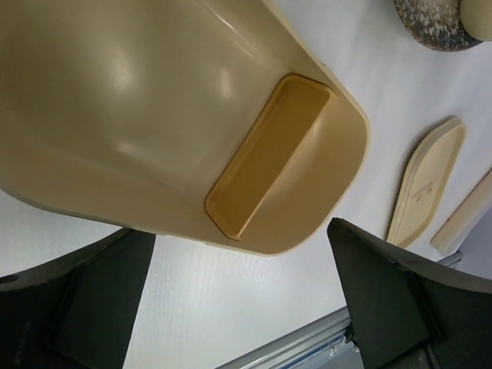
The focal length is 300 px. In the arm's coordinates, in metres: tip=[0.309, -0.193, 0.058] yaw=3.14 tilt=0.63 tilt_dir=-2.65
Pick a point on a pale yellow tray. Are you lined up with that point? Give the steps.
Pale yellow tray: pixel (132, 100)
Going straight down, the gripper lands at: (204, 185)
Offset right in the image: about -0.031 m
Offset up in the image: about 0.056 m
Image right, in the arm's axes = (cos(yaw), sin(yaw)) = (cos(3.14), sin(3.14)) = (-1.000, 0.002)
Image up, in the arm's axes = (-sin(yaw), cos(yaw)) = (-0.002, -1.000)
Move = offset right * image right + offset up * image up = -0.031 * (-1.000, 0.002) + 0.056 * (-0.002, -1.000) = (0.031, -0.056) m
Target = tip + move = (0.309, -0.193) + (0.031, -0.056) = (0.340, -0.249) m
Length of the move = sqrt(0.031^2 + (-0.056)^2) = 0.064 m
Lined up (within 0.02 m)? 0.064 >= 0.02, so no
